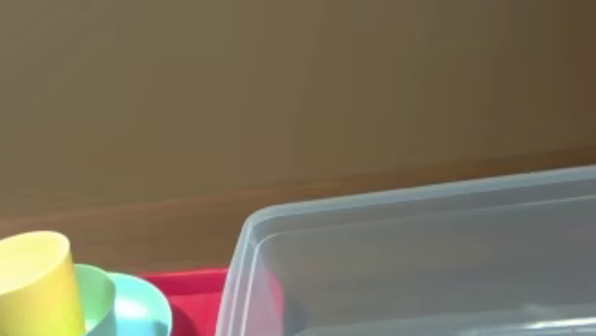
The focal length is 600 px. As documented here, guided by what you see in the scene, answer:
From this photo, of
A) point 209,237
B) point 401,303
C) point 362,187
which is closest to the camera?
point 401,303

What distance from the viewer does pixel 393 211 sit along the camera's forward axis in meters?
0.342

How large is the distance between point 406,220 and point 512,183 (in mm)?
59

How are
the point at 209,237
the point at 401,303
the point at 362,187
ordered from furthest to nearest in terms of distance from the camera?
the point at 362,187 → the point at 209,237 → the point at 401,303

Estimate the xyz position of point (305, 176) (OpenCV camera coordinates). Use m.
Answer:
(0.006, 0.009, 0.631)

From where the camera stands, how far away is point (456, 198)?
341mm

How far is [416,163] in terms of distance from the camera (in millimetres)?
622

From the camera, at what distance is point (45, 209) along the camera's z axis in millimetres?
655

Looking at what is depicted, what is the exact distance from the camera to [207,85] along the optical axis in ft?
1.951

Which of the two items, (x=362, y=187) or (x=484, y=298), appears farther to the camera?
(x=362, y=187)

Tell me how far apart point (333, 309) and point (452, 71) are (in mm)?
302

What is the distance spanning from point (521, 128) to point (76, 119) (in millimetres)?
445

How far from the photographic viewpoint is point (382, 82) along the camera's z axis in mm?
590

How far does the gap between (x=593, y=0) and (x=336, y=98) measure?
23.4 centimetres

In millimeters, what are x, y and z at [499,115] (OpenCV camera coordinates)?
(190, -49, 602)

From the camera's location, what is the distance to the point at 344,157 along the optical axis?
0.623 meters

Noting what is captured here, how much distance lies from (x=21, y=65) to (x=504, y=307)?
0.498m

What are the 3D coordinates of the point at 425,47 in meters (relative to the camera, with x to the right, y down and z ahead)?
(0.115, -0.111, 0.577)

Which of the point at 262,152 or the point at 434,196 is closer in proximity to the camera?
the point at 434,196

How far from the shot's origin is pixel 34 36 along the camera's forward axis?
57.8 centimetres

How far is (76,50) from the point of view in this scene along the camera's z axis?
1.913ft

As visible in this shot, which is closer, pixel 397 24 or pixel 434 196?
pixel 434 196

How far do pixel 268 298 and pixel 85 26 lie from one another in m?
0.377
